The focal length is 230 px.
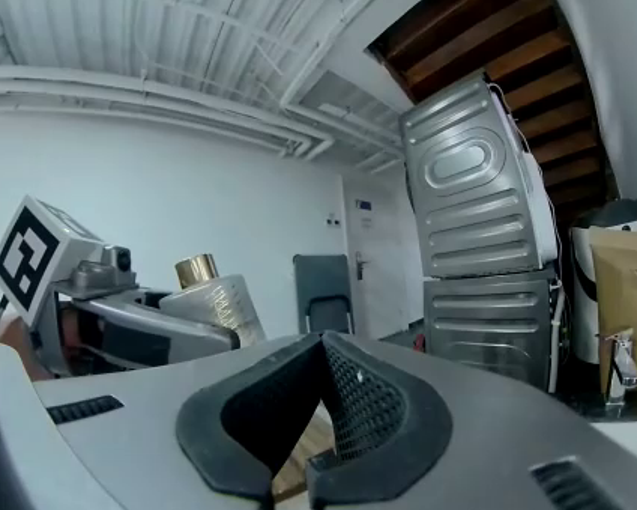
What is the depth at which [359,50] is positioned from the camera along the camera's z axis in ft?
3.70

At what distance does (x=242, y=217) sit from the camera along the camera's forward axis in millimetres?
1950

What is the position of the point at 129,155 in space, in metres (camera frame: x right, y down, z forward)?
(-1.553, -0.760, 1.424)

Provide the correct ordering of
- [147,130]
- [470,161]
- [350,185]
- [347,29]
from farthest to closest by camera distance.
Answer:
[350,185] > [147,130] > [347,29] > [470,161]

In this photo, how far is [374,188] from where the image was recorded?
3.04 meters

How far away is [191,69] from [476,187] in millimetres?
2185

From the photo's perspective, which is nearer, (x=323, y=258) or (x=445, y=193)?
(x=445, y=193)

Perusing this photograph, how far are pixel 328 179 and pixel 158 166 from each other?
1788 millimetres

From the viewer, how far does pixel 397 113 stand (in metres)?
2.11

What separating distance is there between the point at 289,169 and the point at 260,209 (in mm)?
593

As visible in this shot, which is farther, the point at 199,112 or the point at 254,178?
the point at 254,178

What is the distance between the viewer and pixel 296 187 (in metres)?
2.32

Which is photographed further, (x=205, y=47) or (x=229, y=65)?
(x=229, y=65)

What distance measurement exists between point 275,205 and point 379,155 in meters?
1.52

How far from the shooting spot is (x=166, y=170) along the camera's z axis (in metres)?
1.59

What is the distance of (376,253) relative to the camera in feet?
9.49

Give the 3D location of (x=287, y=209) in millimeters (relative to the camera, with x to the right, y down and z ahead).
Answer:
(-310, -449, 2225)

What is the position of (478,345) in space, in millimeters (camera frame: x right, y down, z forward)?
(600, 359, 746)

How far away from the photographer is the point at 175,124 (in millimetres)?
1640

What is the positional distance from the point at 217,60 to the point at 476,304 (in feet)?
7.51

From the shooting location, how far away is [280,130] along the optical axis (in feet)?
6.31

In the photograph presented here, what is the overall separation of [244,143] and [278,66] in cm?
81.9

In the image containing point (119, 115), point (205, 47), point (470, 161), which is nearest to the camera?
point (470, 161)
